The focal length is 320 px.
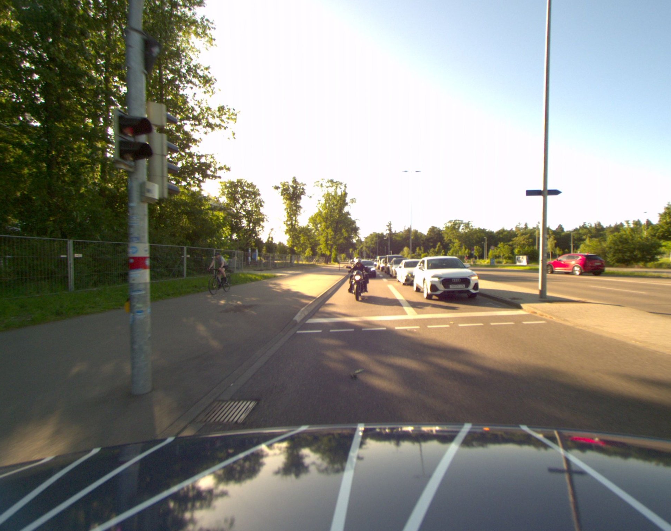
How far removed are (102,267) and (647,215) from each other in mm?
69362

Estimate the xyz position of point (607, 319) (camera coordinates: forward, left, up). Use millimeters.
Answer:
(6865, -6377, -1244)

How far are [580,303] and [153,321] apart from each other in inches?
471

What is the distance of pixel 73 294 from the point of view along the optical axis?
11.4m

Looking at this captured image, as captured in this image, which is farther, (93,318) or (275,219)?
(275,219)

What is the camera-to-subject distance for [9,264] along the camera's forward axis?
39.0 feet

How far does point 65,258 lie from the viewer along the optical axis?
1149 centimetres

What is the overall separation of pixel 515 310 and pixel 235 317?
7.80 metres

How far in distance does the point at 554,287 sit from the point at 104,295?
18615 millimetres

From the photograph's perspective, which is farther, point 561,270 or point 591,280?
point 561,270

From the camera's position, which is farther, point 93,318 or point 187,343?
point 93,318

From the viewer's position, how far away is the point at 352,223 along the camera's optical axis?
76.5 meters

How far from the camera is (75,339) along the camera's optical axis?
666cm

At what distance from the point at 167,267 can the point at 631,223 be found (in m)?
41.6

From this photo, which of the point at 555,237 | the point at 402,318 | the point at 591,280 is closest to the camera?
the point at 402,318

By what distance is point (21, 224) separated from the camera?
12283mm

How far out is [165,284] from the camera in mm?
15425

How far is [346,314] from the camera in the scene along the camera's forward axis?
978cm

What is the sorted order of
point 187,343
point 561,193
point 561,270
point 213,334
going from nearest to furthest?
1. point 187,343
2. point 213,334
3. point 561,193
4. point 561,270

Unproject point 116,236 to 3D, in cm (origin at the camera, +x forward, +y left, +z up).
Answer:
(1446, 927, 124)

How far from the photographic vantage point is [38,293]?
10.8 m

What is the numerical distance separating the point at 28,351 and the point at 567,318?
425 inches

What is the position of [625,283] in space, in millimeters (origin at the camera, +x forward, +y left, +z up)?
(15185, -15136, -930)
